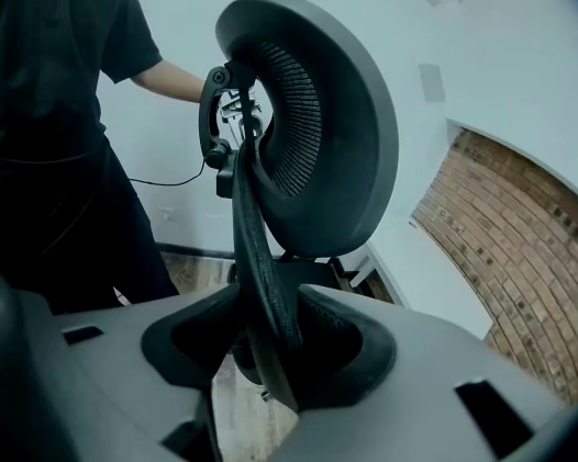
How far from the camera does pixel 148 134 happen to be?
555mm

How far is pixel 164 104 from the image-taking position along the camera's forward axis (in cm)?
50.1

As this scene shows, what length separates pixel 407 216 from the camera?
1.090 m

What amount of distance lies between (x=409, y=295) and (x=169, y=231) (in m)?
1.284

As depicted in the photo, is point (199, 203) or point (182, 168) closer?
point (182, 168)

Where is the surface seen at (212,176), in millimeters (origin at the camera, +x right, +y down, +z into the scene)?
(-394, -279, 772)

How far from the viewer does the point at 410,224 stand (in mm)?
950

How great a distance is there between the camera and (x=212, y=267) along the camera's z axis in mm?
1123

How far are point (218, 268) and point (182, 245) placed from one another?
0.988 ft

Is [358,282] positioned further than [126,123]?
Yes

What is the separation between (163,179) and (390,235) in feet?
3.988

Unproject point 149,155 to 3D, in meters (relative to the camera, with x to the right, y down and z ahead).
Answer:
(-0.705, -0.368, 0.620)

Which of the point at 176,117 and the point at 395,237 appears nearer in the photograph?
the point at 176,117

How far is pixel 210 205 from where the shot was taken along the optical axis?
88.4cm

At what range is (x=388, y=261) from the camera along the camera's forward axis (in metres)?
0.610

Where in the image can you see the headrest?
(319, 119)

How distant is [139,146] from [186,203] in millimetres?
407

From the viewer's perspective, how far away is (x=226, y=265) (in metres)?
1.180
